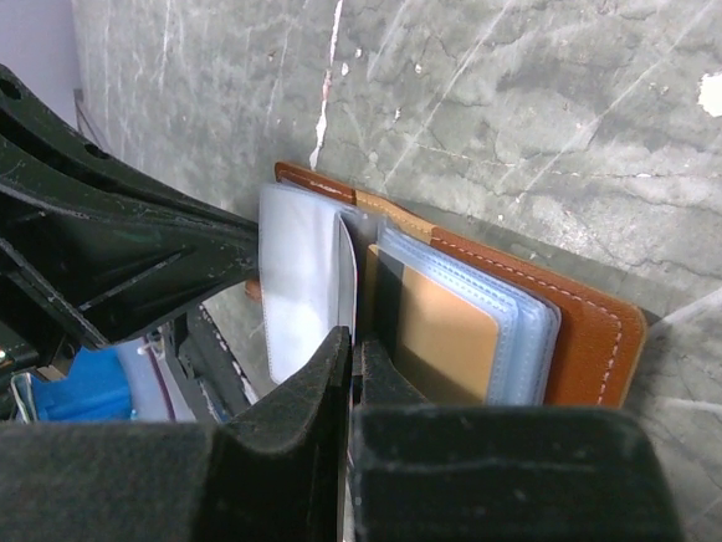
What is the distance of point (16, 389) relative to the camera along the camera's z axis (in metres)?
0.65

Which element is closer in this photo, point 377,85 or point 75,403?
point 377,85

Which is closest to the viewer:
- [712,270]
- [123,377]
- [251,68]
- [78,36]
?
[712,270]

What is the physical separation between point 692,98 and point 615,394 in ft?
0.18

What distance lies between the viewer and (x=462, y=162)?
12.8cm

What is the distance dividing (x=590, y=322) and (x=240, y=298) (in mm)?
219

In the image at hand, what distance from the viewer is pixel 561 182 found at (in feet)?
0.35

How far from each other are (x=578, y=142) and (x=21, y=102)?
187mm

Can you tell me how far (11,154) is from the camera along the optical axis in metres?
0.16

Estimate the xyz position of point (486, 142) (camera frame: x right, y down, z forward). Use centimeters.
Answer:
(3.1, -3.2, 12.1)

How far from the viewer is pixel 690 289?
89 millimetres

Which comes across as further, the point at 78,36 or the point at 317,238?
the point at 78,36

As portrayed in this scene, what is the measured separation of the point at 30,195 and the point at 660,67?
0.18 metres

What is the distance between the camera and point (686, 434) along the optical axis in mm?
94

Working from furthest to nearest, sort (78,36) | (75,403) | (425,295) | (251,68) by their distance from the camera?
(75,403), (78,36), (251,68), (425,295)

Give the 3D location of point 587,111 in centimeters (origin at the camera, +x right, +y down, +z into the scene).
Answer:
(4.7, -3.3, 9.9)

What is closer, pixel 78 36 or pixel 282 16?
pixel 282 16

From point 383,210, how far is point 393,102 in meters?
0.03

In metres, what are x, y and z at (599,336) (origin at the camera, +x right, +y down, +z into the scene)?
(0.048, 0.013, 0.096)

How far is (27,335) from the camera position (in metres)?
0.18

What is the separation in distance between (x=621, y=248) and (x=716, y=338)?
2.4 centimetres

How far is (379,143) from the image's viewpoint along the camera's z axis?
155 mm

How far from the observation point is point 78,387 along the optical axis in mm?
685
